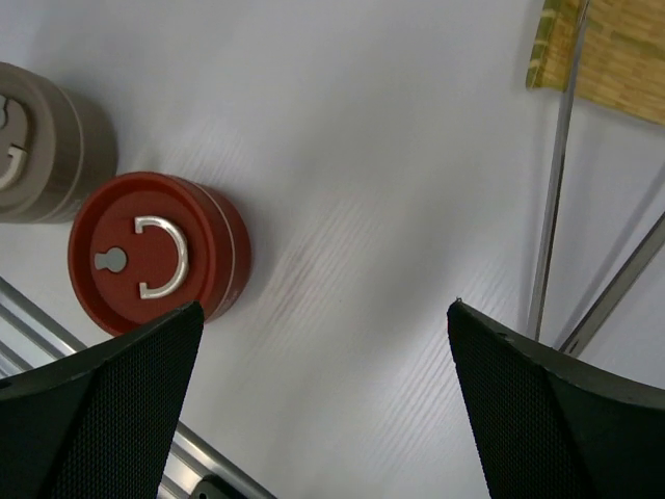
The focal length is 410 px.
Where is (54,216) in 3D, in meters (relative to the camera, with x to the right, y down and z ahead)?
(-0.218, -0.028, 0.316)

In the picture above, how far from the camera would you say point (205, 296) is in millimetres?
259

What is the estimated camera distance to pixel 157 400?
11.1 centimetres

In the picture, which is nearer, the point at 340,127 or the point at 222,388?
the point at 340,127

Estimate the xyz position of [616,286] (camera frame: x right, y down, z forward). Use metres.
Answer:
(0.182, 0.021, 0.259)

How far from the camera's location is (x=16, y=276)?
367 millimetres

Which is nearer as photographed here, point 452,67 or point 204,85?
point 452,67

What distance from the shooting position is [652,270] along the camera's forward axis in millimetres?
258

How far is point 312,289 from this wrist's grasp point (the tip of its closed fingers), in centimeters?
15.9

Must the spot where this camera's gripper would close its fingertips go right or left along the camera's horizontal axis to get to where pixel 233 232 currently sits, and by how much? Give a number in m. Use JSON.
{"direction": "left", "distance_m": 0.065}

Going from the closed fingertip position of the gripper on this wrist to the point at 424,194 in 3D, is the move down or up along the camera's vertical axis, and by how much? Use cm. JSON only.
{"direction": "up", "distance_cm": 6.1}

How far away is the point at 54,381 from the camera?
7.7 centimetres

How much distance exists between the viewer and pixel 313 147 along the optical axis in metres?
0.304

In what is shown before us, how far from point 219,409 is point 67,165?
217 millimetres

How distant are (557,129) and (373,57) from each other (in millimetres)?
136

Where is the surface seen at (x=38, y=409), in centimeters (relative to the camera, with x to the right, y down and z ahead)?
(-4.8, 2.6, 6.6)

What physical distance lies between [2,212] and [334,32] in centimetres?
27.5

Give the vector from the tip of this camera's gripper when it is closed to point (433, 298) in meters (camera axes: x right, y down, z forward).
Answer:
(0.075, 0.012, 0.139)

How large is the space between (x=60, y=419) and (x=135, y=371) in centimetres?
2.6

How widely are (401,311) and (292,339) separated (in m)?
0.086

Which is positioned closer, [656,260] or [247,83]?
[656,260]

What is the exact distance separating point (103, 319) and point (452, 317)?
0.786ft

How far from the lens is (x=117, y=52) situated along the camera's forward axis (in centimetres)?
33.8

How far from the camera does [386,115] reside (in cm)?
29.2

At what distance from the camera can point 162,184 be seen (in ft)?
0.870

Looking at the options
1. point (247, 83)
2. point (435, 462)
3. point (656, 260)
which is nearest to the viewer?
point (656, 260)

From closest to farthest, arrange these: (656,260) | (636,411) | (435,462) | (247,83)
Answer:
(636,411) → (656,260) → (435,462) → (247,83)
